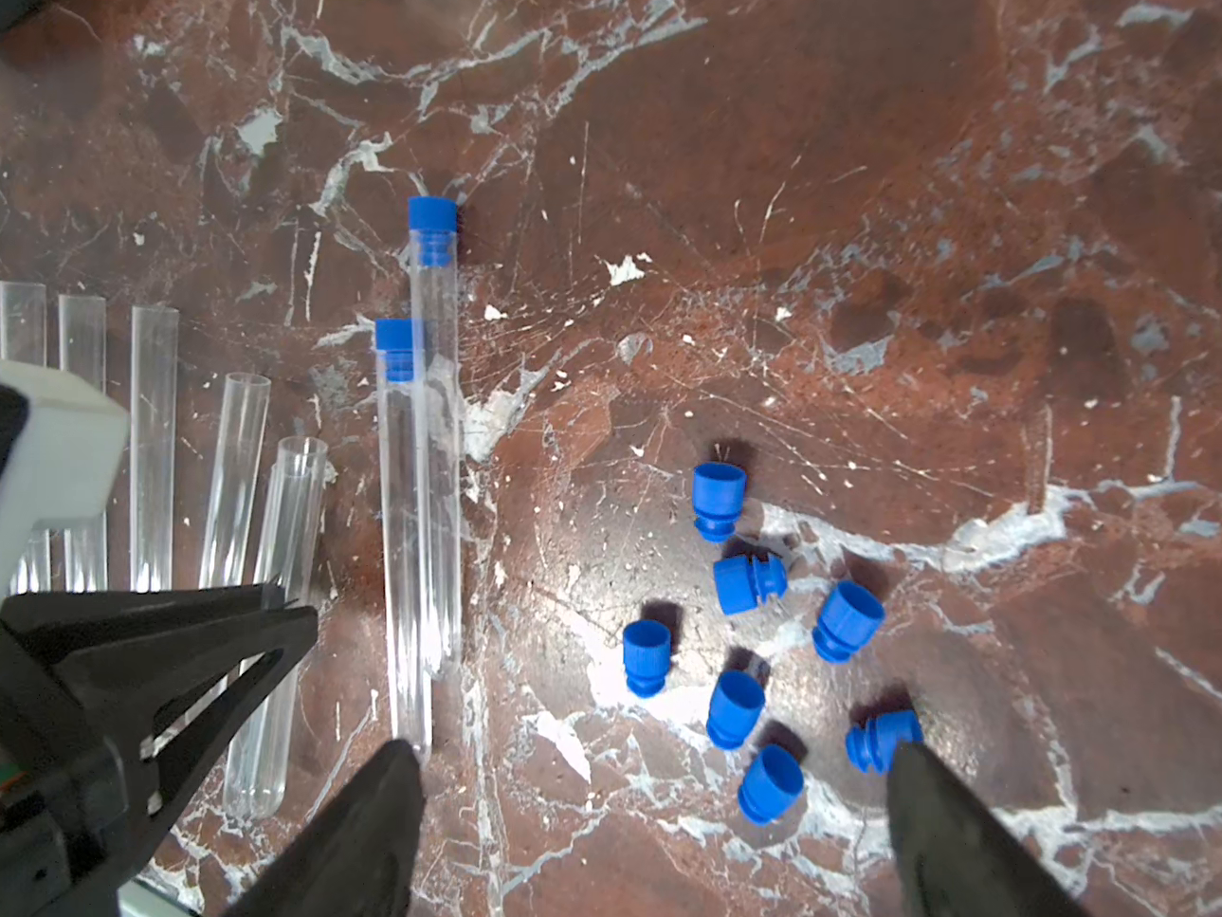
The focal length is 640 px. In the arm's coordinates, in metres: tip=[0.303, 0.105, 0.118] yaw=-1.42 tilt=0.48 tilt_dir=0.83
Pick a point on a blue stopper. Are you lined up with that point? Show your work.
Blue stopper: at (432, 219)
Going straight down, the gripper lands at: (759, 548)
Error right in the image ≈ -0.109 m
Error up in the image ≈ 0.094 m
Image right, in the arm's axes = (cos(yaw), sin(yaw)) = (cos(-1.42), sin(-1.42)) = (0.150, -0.989)
Image up, in the arm's axes = (-sin(yaw), cos(yaw)) = (0.989, 0.150)
Move = error right · image right + error up · image up = -0.109 · (0.150, -0.989) + 0.094 · (0.989, 0.150) = (0.077, 0.122) m
Goal = tip + move = (0.303, 0.105) + (0.077, 0.122) = (0.380, 0.227) m
Distance to move = √(0.077² + 0.122²) = 0.144 m
Lined up (within 0.02 m)? 0.144 ≥ 0.02, so no
